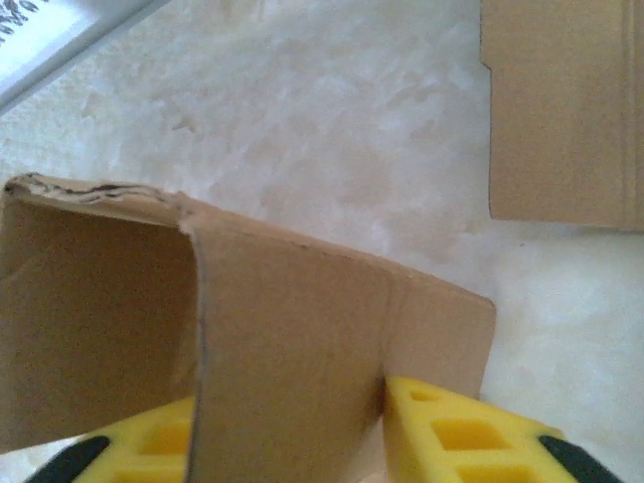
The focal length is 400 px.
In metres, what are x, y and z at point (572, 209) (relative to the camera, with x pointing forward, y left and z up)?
(0.138, -0.088, 0.013)

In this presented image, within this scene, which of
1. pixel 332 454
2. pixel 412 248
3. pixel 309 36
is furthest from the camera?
pixel 309 36

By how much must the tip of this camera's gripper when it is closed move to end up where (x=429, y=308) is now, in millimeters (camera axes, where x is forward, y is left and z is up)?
(10, -27, 19)

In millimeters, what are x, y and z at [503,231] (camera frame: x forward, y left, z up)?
(166, -76, 6)

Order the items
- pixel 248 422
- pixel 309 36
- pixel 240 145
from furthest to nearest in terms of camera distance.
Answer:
pixel 240 145 > pixel 309 36 > pixel 248 422

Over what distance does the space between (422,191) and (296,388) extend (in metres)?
0.14

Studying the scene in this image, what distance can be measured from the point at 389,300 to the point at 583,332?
10.6 centimetres

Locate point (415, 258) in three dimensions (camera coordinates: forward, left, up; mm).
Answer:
(186, -44, -6)

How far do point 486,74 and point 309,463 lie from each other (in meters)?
0.17

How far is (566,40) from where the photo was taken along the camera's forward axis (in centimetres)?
14.3

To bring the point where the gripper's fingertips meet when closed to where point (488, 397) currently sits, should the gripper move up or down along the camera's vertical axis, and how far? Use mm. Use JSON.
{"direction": "down", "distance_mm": 28}

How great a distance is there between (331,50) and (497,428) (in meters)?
0.21

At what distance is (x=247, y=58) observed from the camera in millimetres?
264

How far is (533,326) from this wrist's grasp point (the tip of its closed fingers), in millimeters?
105

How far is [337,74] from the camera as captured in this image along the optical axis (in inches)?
8.70

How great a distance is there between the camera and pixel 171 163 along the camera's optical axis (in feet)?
0.98

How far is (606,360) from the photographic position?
0.14m

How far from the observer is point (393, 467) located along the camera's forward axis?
75 mm

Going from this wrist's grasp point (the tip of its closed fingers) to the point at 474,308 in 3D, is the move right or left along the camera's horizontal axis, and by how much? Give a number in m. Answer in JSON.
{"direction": "right", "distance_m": 0.053}

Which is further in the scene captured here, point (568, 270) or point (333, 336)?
point (568, 270)

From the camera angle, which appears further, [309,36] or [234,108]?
[234,108]

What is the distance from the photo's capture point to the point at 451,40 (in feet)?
0.61

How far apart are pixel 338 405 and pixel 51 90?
0.52 meters

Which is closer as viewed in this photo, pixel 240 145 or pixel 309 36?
pixel 309 36

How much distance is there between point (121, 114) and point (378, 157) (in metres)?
0.26

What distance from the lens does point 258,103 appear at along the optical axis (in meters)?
0.25

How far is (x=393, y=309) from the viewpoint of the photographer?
8.7 cm
